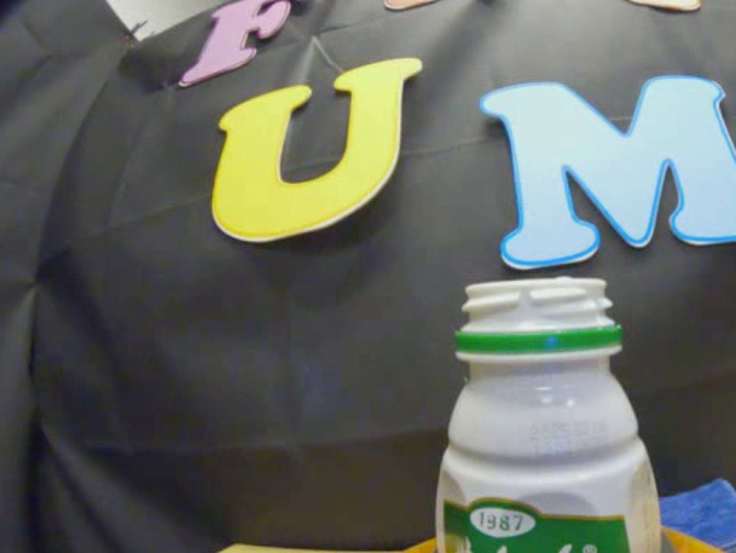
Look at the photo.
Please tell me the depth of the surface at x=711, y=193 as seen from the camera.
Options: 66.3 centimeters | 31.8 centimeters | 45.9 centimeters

45.9 centimeters

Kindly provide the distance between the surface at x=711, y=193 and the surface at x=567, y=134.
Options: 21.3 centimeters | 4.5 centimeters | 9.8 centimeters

21.3 centimeters

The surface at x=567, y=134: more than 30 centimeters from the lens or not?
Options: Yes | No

Yes

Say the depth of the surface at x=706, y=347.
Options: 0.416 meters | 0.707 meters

0.416 meters

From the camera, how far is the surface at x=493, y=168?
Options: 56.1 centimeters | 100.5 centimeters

56.1 centimeters

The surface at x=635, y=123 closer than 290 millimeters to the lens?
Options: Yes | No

No

